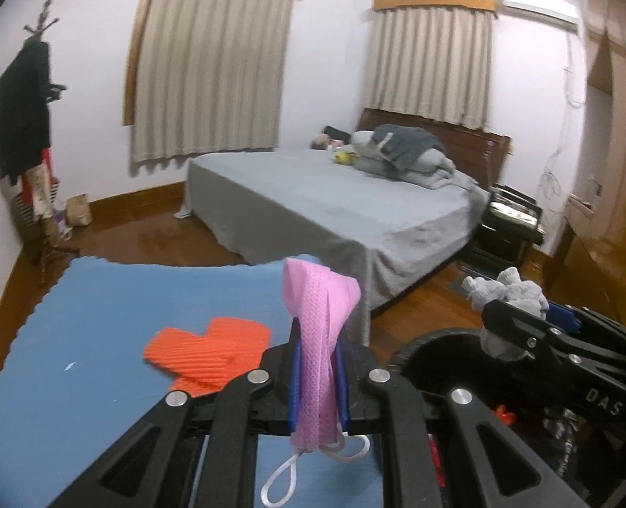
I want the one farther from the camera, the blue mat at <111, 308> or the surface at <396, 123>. surface at <396, 123>
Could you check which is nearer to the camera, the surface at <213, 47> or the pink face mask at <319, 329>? pink face mask at <319, 329>
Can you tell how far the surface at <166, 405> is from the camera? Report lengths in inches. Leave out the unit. 2.3
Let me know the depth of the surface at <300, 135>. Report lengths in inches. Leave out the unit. 117.0
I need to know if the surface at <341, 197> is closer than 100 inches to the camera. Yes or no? yes
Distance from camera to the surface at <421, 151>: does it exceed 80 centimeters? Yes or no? yes
